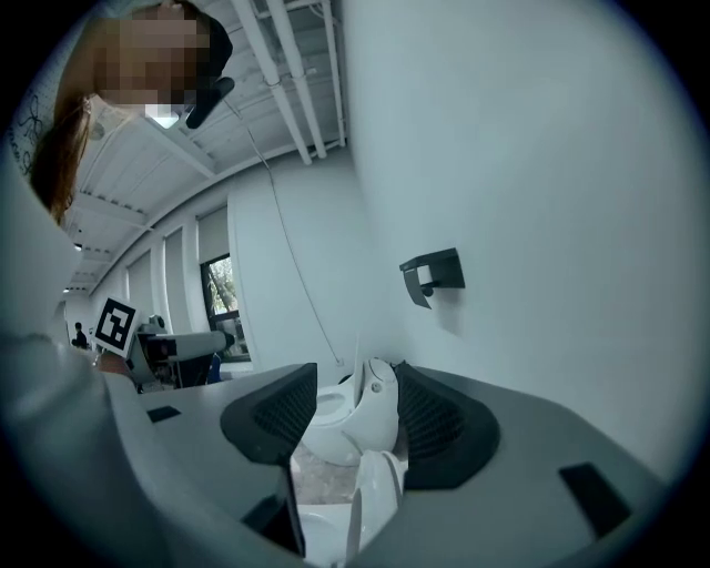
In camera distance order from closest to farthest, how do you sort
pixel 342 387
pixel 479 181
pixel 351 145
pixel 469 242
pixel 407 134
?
pixel 479 181 → pixel 469 242 → pixel 407 134 → pixel 342 387 → pixel 351 145

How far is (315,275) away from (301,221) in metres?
0.583

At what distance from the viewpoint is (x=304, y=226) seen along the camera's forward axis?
1596 millimetres

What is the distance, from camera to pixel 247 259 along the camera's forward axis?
1614mm

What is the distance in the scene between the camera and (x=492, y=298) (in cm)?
27.2

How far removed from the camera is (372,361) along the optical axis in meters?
0.913

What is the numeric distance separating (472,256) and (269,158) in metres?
2.207

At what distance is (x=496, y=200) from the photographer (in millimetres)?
208

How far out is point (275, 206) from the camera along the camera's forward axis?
5.333 ft

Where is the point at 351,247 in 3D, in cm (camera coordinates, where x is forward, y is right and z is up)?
(155.9, -3.3, 33.1)

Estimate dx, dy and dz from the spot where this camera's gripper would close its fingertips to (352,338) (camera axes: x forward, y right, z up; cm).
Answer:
(141.7, -1.5, -47.1)

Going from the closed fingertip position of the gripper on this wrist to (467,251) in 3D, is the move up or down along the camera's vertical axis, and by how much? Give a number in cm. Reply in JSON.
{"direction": "up", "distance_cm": 12.3}

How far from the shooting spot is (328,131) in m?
1.443

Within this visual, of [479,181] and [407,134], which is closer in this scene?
[479,181]

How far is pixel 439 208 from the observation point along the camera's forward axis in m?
0.385

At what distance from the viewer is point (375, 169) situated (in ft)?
2.866

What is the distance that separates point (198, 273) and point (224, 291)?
48.1 cm

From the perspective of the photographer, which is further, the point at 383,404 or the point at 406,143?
the point at 383,404

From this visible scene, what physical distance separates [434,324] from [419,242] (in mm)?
309

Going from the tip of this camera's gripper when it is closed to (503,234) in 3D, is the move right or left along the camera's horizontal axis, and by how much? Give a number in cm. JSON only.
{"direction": "right", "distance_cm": 25.0}

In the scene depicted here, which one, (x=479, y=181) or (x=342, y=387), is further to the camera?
(x=342, y=387)

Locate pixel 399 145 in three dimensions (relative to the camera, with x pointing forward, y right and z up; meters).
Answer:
(0.482, 0.159, 0.483)

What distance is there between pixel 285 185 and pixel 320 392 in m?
2.007

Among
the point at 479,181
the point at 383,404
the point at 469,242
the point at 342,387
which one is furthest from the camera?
the point at 342,387

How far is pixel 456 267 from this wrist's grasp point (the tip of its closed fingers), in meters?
0.379

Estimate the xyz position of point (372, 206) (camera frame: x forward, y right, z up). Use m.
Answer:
(1.267, 0.140, 0.608)

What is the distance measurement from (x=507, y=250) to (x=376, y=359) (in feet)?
2.945
